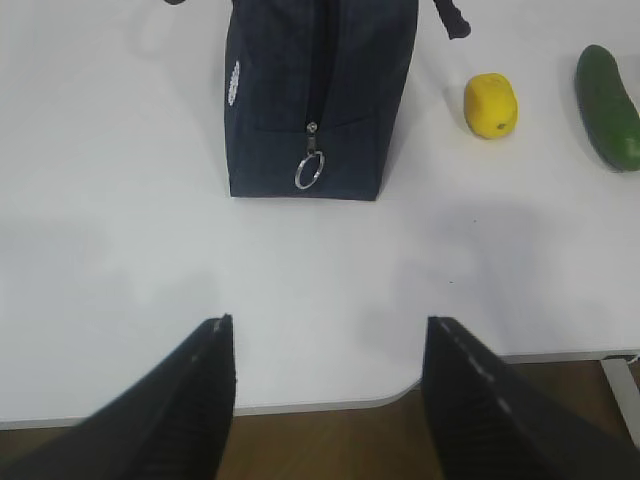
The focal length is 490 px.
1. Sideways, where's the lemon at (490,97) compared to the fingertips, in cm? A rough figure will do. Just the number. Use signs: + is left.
-16
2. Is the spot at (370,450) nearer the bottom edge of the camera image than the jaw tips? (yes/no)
Yes
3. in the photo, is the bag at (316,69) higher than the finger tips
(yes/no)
Yes
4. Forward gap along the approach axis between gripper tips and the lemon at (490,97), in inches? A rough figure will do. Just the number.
15
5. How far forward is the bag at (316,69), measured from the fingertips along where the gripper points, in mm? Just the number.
224
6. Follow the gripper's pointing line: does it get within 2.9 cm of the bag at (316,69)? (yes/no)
No
